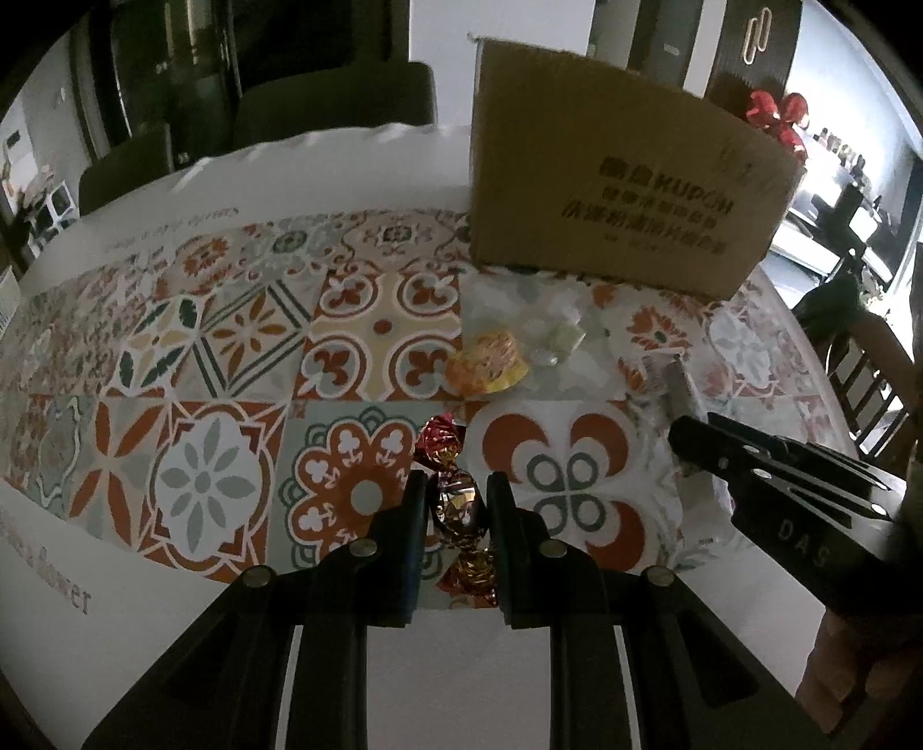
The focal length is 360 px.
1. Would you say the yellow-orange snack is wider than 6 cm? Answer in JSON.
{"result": false}
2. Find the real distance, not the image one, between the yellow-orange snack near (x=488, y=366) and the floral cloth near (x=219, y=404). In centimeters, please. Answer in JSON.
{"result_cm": 15.1}
